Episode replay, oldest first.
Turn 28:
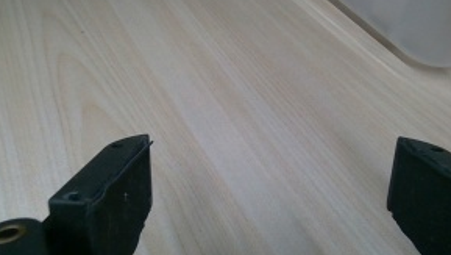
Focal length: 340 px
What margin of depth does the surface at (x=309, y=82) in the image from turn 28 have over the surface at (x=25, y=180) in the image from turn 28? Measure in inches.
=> 1.1 inches.
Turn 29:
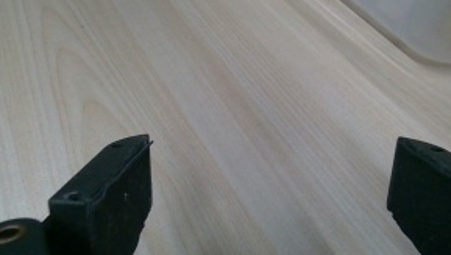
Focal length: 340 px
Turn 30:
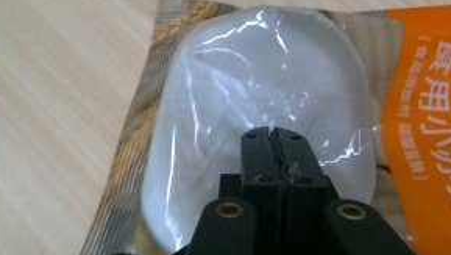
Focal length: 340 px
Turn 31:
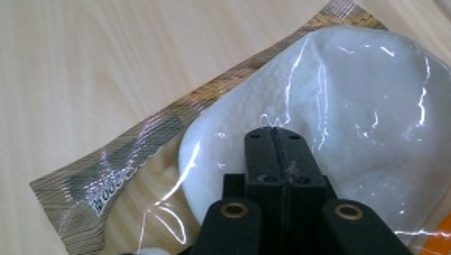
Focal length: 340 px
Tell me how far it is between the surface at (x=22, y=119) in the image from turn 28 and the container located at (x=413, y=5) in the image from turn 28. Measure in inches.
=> 7.7 inches.
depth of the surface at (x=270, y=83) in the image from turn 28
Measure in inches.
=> 6.9 inches.
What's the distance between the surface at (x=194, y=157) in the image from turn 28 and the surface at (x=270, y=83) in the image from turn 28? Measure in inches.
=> 2.2 inches.
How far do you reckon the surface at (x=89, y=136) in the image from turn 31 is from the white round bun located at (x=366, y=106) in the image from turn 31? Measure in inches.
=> 4.4 inches.
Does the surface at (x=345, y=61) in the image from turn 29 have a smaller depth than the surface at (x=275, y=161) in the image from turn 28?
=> Nope.
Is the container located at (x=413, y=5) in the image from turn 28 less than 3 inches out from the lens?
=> Nope.
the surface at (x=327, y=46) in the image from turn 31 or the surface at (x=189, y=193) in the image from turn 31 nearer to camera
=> The surface at (x=189, y=193) in the image from turn 31.
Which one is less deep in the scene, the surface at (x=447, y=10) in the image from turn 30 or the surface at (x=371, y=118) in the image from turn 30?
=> The surface at (x=371, y=118) in the image from turn 30.
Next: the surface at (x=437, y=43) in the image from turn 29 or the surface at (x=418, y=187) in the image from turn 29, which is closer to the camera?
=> The surface at (x=418, y=187) in the image from turn 29.
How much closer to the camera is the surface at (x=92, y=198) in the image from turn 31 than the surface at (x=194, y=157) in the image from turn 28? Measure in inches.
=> 1.3 inches.
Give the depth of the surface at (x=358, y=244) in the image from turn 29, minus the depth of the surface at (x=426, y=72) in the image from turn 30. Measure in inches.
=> -0.9 inches.
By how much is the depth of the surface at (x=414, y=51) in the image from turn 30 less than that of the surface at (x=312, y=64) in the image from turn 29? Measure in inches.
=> 1.0 inches.
